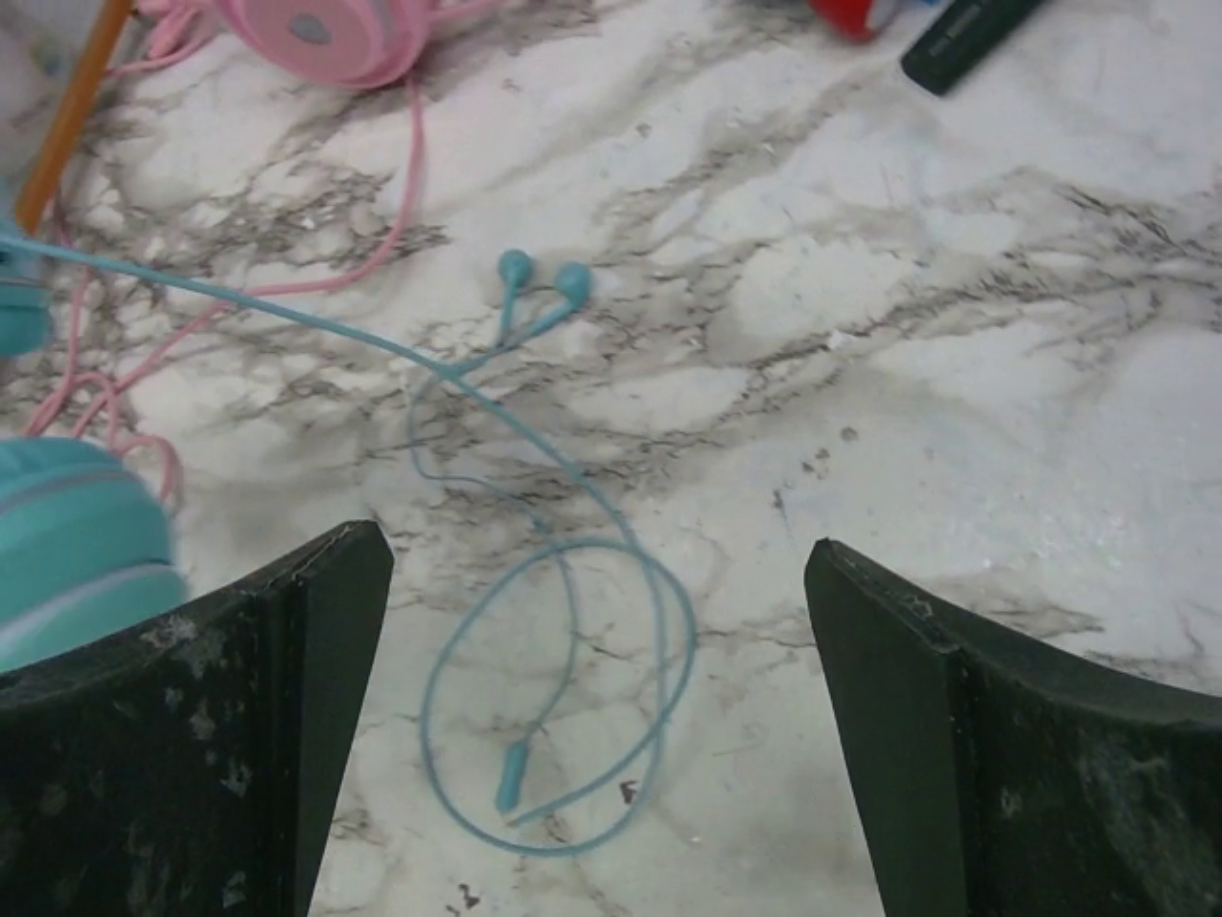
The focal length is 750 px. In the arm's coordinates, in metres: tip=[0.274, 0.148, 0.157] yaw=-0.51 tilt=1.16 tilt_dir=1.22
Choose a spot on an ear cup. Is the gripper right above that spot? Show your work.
Ear cup: at (337, 42)
Where the gripper would land: (736, 611)
Gap right in the image ~ -0.161 m
Gap up in the image ~ 0.261 m
Image right, in the arm's axes = (cos(yaw), sin(yaw)) = (cos(-0.51), sin(-0.51)) = (0.873, -0.488)
Image up, in the arm's axes = (-sin(yaw), cos(yaw)) = (0.488, 0.873)
Move = gap right * image right + gap up * image up = -0.161 * (0.873, -0.488) + 0.261 * (0.488, 0.873) = (-0.013, 0.306) m
Target = tip + move = (0.274, 0.148) + (-0.013, 0.306) = (0.261, 0.454) m
Distance to move = sqrt((-0.013)**2 + 0.306**2) = 0.306 m
Lined up (within 0.02 m)? 0.306 >= 0.02, so no
